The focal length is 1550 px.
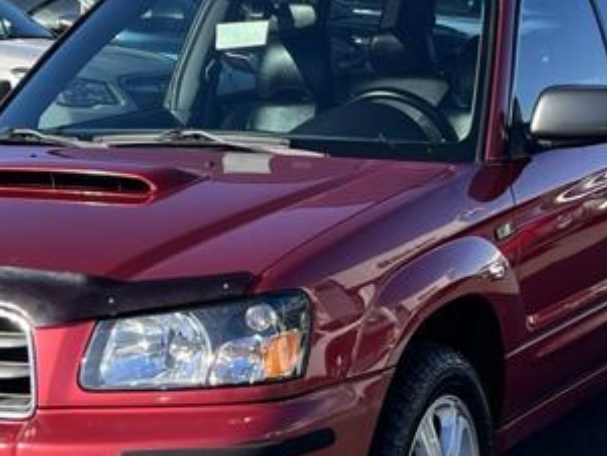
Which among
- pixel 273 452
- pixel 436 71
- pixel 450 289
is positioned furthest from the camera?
pixel 436 71

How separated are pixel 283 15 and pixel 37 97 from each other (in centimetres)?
85

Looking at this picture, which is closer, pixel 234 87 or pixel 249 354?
pixel 249 354

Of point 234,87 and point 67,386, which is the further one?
point 234,87

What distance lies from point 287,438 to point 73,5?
38.8 feet

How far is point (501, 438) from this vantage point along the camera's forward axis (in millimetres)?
4314

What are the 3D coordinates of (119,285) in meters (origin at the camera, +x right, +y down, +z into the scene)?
(-0.40, 0.12, 3.33)

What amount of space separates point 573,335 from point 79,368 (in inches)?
74.1

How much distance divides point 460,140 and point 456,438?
2.82 feet

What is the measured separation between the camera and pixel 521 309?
4277 millimetres

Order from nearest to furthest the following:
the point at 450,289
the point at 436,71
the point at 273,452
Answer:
the point at 273,452, the point at 450,289, the point at 436,71

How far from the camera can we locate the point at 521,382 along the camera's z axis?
438 centimetres

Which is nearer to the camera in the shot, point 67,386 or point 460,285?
point 67,386

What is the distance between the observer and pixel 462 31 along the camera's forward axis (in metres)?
4.61

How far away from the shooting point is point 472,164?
4.23m

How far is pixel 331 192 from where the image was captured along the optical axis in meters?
3.89

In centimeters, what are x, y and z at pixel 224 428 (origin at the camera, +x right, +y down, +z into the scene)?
(-16, 42, 322)

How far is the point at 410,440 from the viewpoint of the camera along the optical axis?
3.62 meters

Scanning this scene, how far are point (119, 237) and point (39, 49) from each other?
8281 millimetres

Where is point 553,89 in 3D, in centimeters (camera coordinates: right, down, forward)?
(69, -38, 434)

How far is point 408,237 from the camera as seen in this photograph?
3.74m

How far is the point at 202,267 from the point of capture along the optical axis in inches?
133

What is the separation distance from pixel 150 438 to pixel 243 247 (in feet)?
1.67
